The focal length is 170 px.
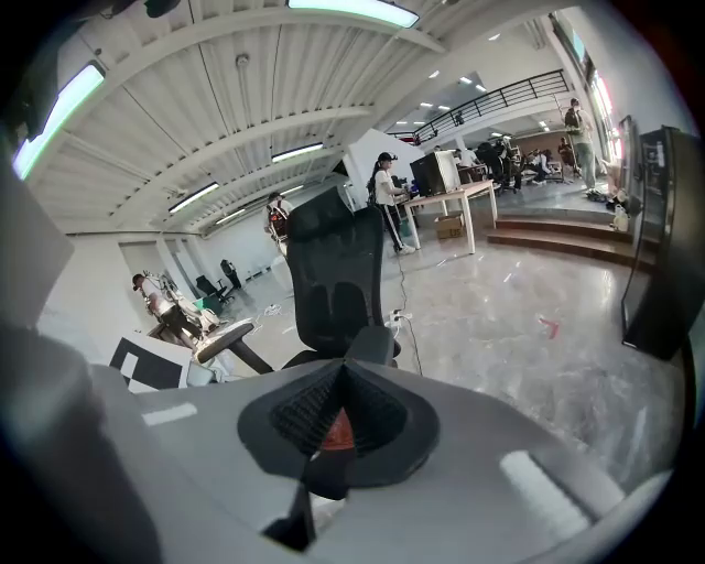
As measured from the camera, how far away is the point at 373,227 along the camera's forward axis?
23.27 inches

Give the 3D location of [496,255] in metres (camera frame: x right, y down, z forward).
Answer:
(1.719, -0.242, 1.545)

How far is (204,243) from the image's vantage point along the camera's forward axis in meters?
4.619

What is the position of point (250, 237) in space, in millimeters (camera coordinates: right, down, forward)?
(-3313, -1310, 5128)

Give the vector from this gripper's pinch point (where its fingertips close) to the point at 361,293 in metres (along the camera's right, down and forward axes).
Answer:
(0.059, 0.013, 0.507)

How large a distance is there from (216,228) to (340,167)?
492.2 cm

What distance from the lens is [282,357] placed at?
1.495 meters

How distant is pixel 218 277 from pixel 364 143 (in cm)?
644.2

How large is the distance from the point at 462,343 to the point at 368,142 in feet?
18.641

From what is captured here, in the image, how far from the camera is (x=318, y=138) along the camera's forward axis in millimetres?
3502

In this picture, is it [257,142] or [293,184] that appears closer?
[257,142]

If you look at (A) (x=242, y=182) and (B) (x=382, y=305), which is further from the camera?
(A) (x=242, y=182)

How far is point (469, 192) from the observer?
1541 mm

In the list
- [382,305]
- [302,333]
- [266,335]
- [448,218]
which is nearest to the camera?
[302,333]

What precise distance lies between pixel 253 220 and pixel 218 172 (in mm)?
2368

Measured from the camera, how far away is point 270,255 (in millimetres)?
5374

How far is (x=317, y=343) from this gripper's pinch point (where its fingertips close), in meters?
0.740

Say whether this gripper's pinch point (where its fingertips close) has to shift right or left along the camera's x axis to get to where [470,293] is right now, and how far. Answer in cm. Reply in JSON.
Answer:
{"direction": "right", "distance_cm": 108.7}

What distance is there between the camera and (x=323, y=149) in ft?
13.809

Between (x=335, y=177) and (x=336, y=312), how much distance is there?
6.059m

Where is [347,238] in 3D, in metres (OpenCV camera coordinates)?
(-0.002, -0.149, 0.653)

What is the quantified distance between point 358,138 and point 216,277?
6224 mm

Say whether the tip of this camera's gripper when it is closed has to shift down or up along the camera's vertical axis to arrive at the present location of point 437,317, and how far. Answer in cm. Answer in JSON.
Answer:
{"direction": "down", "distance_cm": 28.0}

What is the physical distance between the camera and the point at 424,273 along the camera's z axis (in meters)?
1.870

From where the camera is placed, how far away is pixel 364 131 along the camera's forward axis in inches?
133.48

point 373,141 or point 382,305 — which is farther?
point 373,141

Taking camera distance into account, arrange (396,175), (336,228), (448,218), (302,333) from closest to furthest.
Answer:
(336,228)
(302,333)
(448,218)
(396,175)
